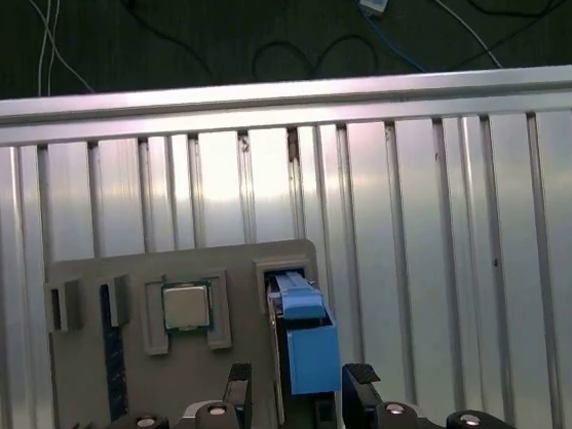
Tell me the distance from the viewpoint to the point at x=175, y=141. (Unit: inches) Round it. 13
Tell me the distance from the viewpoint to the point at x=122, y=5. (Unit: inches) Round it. 46
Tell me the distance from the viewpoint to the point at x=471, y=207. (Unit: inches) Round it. 13
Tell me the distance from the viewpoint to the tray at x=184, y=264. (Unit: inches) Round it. 12
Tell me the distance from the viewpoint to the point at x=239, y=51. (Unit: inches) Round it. 46
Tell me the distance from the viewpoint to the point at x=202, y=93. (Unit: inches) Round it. 13
